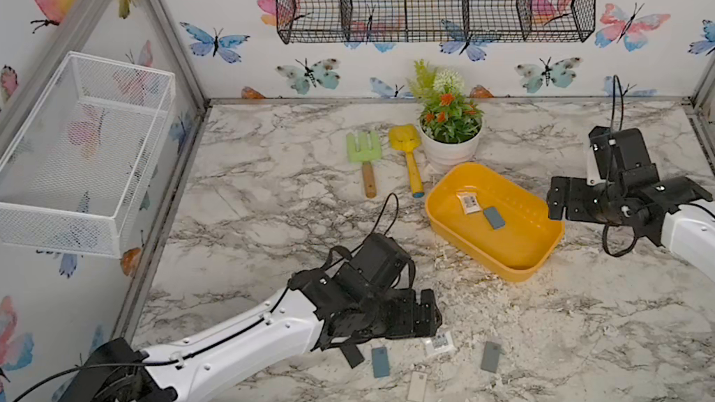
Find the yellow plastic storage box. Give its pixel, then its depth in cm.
(532, 229), 100.2 cm
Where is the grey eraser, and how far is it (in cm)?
(490, 361), 86.1 cm
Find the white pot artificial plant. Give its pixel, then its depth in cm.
(450, 138), 101.4 cm
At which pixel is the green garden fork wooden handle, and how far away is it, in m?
(365, 150), 1.146 m
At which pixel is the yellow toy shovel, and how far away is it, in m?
(407, 138), 1.135 m
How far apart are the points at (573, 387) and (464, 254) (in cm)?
28.3
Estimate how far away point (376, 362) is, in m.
0.861
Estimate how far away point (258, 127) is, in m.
1.187
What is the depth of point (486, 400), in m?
0.824
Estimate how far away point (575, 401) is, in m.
0.824
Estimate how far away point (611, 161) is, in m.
0.688
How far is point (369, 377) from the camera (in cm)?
84.4
